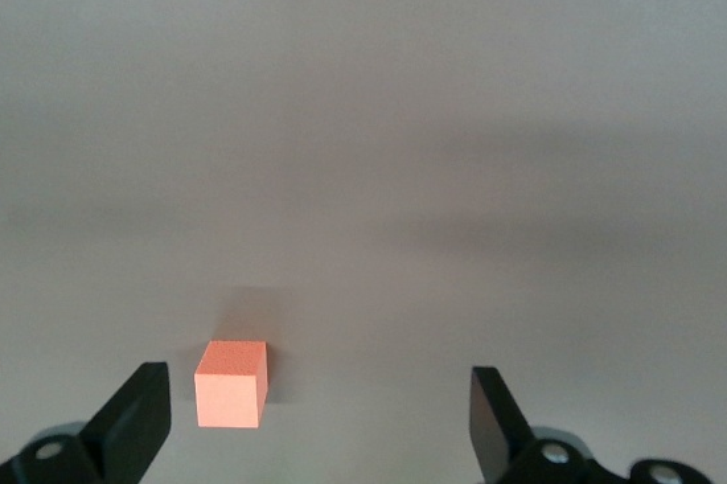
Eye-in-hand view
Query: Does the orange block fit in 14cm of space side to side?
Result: Yes
